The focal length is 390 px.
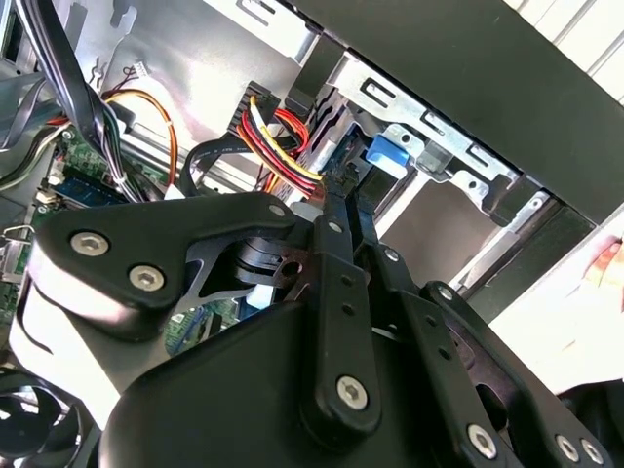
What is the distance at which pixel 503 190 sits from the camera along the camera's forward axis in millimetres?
151

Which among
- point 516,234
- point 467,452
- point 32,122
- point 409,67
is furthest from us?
point 32,122

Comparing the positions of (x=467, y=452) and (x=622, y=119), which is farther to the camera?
(x=622, y=119)

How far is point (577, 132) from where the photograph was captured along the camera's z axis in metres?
0.134

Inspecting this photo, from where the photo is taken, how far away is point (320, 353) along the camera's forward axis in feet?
0.225

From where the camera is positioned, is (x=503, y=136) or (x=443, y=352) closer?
(x=443, y=352)

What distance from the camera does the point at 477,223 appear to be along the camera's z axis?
203 millimetres

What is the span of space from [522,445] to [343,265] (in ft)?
0.177

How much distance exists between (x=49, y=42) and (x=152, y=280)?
14.3 cm

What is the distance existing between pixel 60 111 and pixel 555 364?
21.31 inches

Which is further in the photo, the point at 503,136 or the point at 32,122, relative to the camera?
the point at 32,122

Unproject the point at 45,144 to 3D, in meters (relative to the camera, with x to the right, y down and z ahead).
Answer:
(-0.196, -0.065, 0.283)

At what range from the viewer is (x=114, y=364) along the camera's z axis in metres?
0.064

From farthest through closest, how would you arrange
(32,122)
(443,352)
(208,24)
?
(208,24), (32,122), (443,352)

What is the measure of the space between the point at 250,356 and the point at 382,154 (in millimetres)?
101

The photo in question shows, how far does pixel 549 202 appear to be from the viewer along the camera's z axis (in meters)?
0.151

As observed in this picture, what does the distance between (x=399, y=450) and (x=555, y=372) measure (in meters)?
0.489

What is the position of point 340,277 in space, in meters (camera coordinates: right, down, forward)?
(0.007, 0.011, 0.092)

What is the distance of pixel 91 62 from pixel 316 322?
0.745 ft

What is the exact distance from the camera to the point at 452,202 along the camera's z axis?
23.5 centimetres

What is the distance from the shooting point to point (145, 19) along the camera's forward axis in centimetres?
26.4

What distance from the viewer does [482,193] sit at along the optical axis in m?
0.160

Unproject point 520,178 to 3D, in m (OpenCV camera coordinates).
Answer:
(0.080, -0.020, 0.146)
